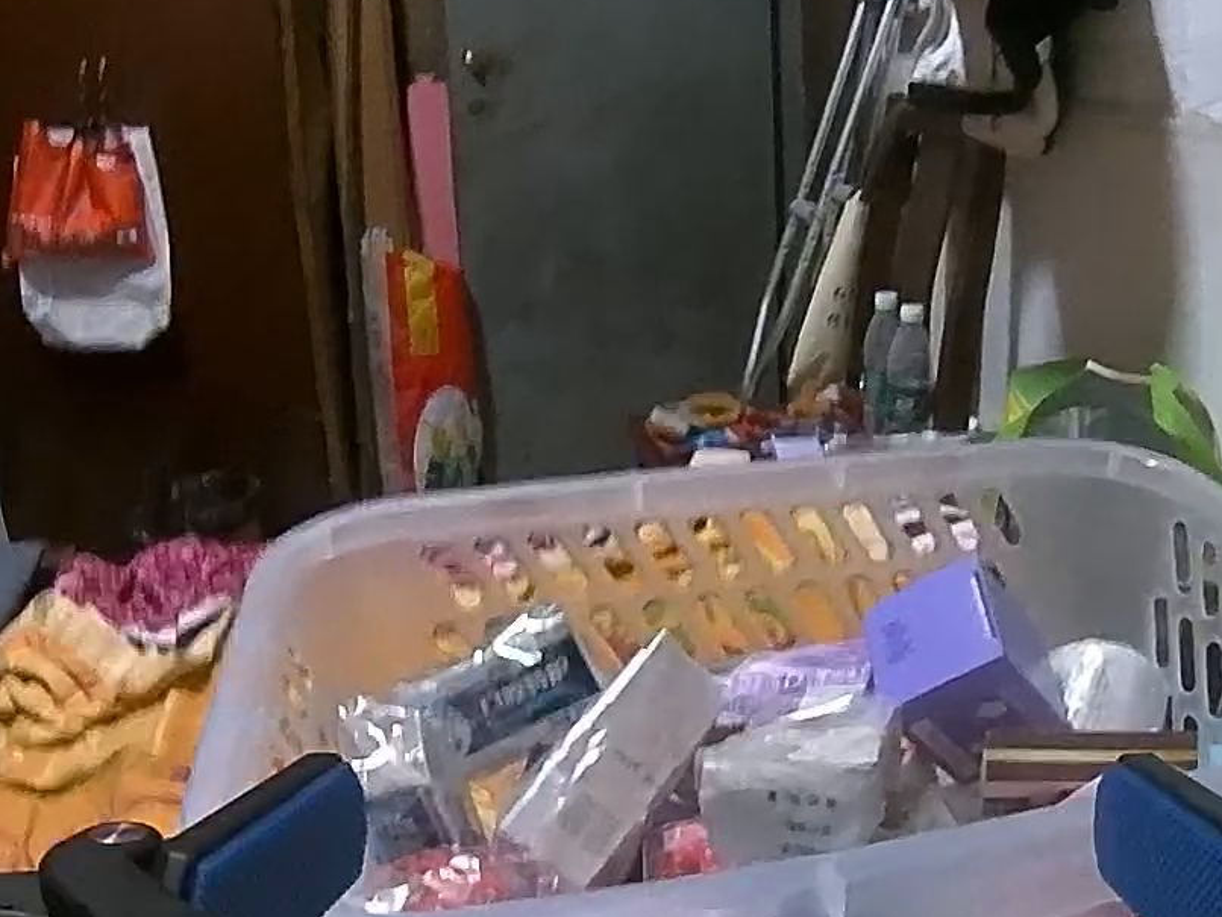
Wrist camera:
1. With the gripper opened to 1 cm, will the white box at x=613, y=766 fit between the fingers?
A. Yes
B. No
B
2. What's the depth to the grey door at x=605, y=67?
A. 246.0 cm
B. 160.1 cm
A
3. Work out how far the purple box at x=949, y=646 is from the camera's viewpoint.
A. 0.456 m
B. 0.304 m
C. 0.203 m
B
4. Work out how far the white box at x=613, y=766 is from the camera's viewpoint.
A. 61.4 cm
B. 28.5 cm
B
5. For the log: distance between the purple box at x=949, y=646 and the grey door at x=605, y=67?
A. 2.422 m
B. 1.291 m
A
